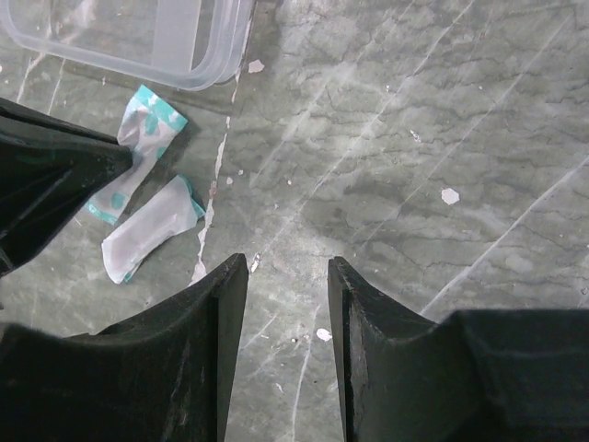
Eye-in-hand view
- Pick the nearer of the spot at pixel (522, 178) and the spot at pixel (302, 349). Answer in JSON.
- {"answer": "spot at pixel (522, 178)"}
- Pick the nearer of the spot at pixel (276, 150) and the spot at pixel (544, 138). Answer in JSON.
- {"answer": "spot at pixel (544, 138)"}
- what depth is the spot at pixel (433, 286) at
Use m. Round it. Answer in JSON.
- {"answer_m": 0.17}
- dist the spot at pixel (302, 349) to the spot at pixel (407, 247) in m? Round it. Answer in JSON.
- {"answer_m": 0.08}
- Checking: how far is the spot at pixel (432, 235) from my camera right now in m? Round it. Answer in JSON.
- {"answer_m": 0.16}
